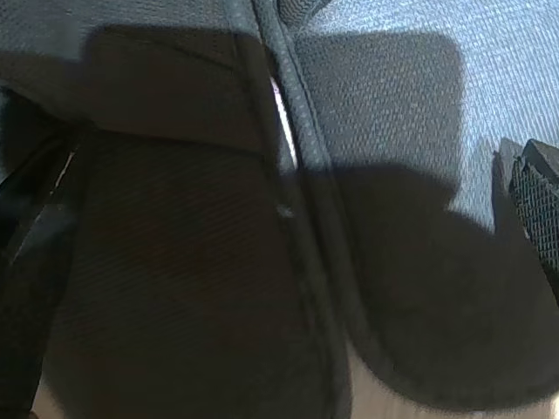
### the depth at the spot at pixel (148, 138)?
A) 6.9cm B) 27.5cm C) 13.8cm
C) 13.8cm

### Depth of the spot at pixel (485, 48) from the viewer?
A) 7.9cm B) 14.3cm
B) 14.3cm

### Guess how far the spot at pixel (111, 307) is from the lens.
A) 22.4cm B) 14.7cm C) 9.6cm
B) 14.7cm

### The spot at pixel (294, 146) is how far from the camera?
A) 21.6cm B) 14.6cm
B) 14.6cm

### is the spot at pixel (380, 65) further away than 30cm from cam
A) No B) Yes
A) No

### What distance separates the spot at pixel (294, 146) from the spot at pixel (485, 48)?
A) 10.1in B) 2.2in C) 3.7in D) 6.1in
B) 2.2in

